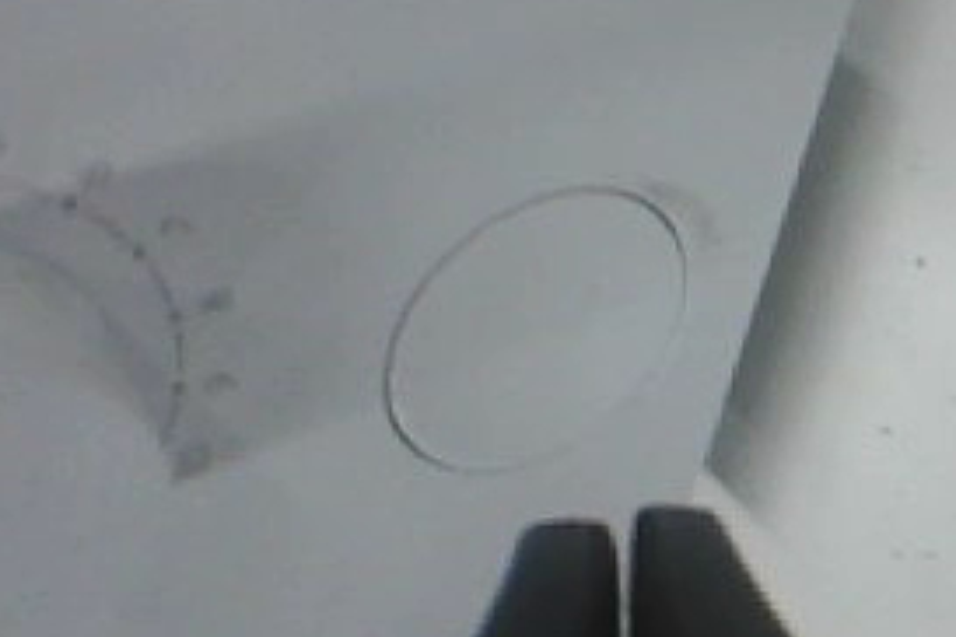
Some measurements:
Estimate the button's real width, not how big it looks in the image.
roughly 35 mm
